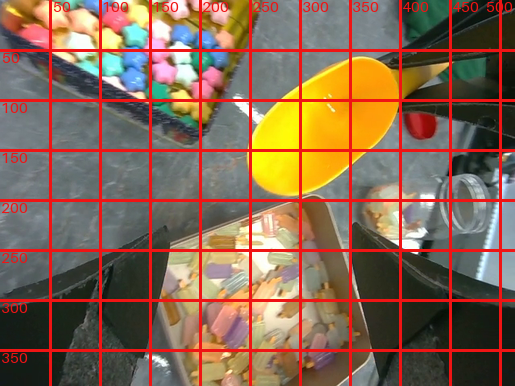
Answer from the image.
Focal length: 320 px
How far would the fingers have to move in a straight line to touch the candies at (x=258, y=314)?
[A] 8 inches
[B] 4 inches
[A]
